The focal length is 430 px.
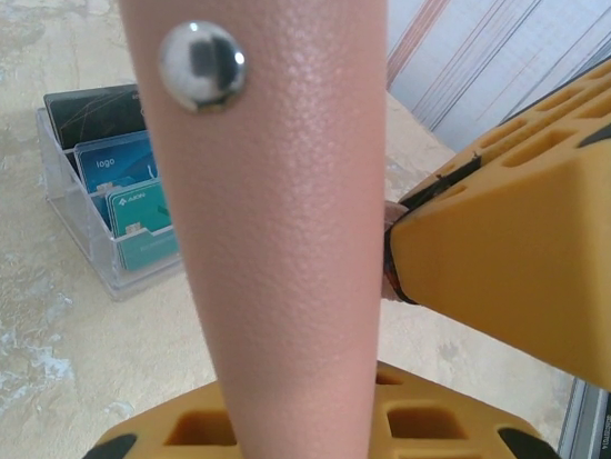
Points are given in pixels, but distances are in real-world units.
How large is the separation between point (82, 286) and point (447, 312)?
268 millimetres

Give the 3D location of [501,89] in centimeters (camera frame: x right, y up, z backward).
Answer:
(29.3, 20.9, -63.5)

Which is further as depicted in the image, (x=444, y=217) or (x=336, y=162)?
(x=444, y=217)

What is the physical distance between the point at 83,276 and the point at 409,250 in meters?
0.267

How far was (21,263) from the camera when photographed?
274mm

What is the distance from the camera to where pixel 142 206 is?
0.947 feet

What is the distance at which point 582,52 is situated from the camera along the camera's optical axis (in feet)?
1.842

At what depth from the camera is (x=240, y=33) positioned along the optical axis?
3.2cm

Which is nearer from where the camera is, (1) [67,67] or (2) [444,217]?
(2) [444,217]

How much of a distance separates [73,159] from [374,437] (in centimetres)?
27.9

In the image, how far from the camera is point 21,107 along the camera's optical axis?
0.348 meters

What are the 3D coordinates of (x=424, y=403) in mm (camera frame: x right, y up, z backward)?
(20, -29, -71)

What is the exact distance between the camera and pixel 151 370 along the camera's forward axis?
0.886 ft

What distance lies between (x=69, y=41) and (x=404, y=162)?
1.307 feet

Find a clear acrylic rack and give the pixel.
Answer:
(74,230)

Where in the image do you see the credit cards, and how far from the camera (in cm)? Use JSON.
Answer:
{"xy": [124, 169], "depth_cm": 29.2}

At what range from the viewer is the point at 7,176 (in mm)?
306

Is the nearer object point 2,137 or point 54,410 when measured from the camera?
point 54,410

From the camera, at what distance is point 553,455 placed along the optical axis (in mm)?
57
